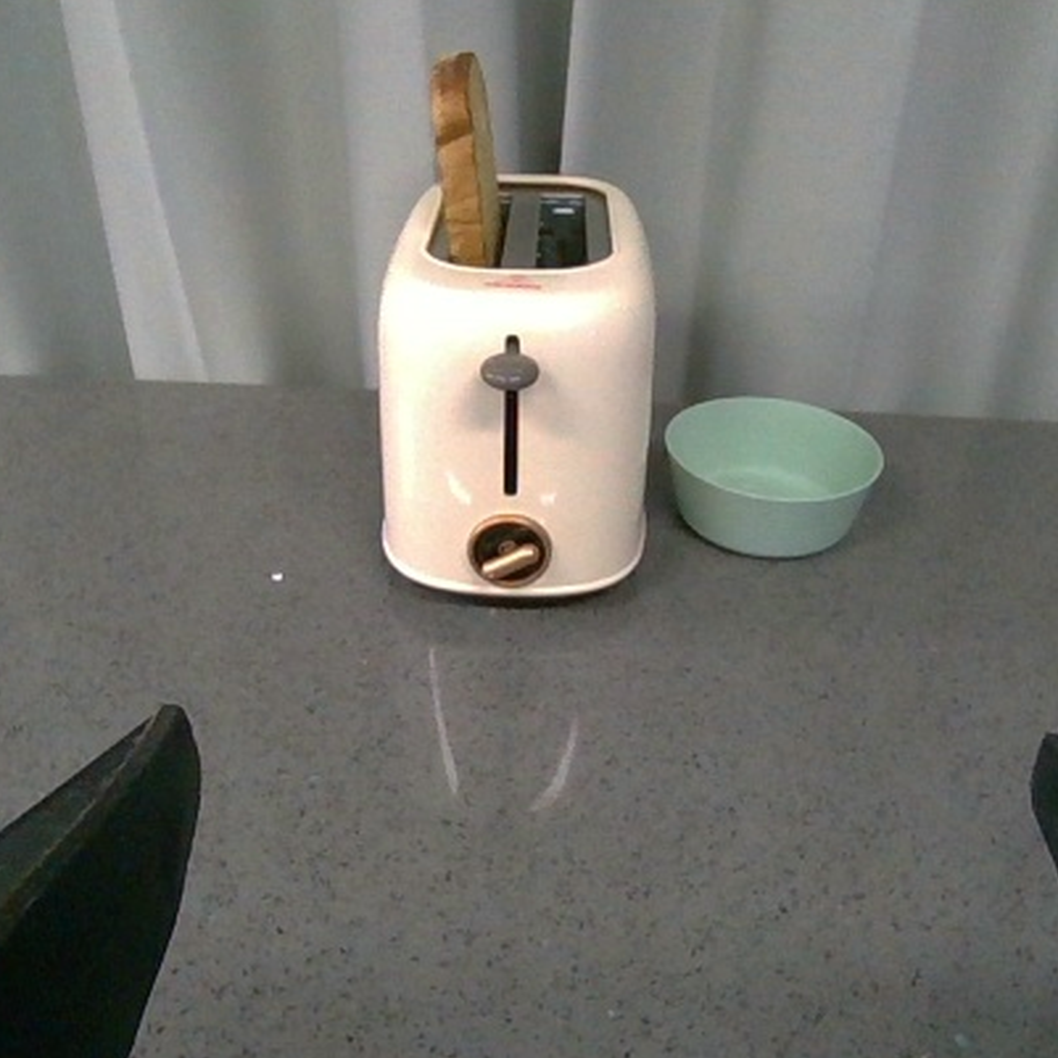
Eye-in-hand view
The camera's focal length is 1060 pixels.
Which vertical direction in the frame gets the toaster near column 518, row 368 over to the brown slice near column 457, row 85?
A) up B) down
A)
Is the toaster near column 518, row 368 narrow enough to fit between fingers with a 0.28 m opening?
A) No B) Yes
B)
